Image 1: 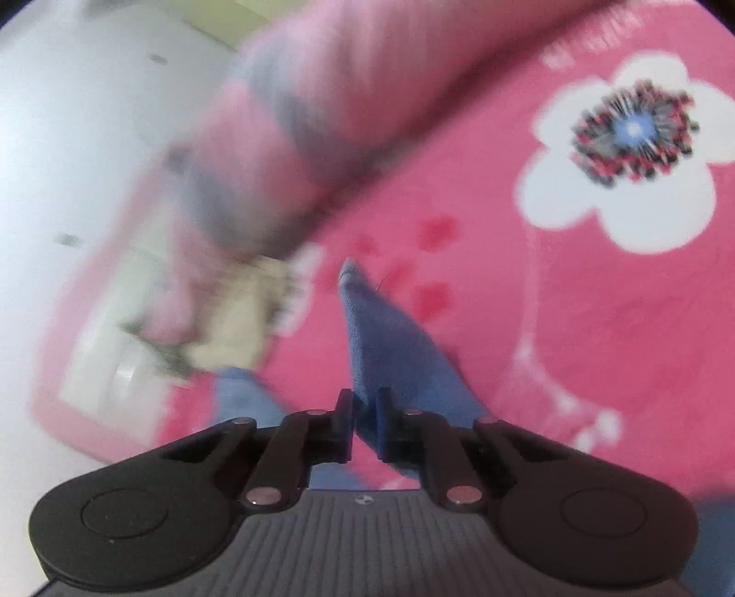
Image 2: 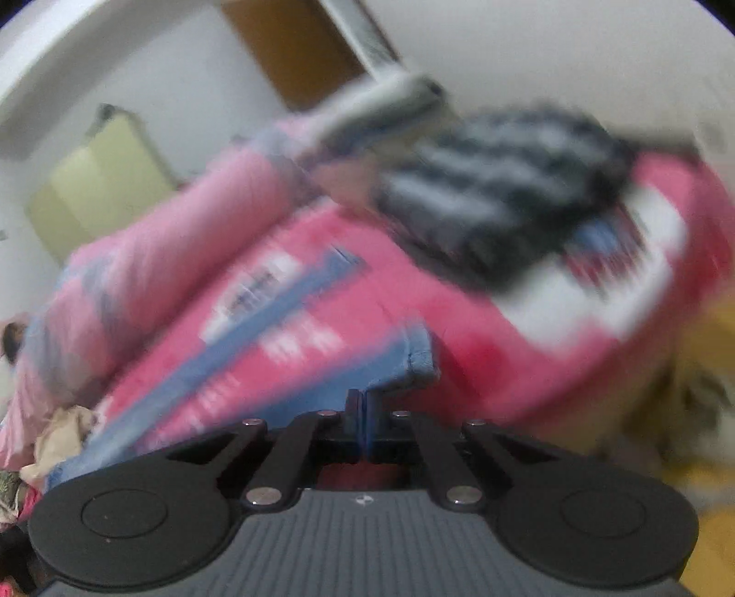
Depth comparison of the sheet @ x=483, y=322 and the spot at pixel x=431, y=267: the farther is the spot at pixel x=431, y=267.
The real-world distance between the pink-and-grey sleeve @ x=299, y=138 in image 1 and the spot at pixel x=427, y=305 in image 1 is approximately 34 centimeters.
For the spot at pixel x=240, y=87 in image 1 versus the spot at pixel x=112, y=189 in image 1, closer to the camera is the spot at pixel x=240, y=87 in image 1.
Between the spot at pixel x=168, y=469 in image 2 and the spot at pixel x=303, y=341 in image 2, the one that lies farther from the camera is the spot at pixel x=303, y=341 in image 2.
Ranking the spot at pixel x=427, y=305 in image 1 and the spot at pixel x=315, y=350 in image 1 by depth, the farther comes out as the spot at pixel x=315, y=350 in image 1.
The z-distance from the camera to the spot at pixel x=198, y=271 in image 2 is 81 centimeters.
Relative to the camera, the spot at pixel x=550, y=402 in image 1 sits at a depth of 17 centimeters.
